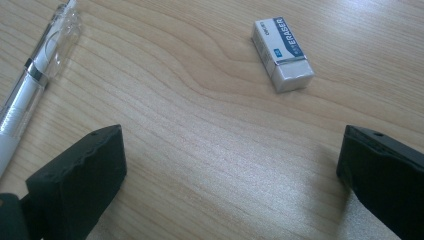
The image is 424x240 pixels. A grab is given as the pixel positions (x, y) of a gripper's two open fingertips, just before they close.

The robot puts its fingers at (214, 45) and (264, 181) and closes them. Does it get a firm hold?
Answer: No

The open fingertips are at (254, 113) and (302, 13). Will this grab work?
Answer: No

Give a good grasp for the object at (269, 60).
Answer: [[243, 64], [310, 50]]

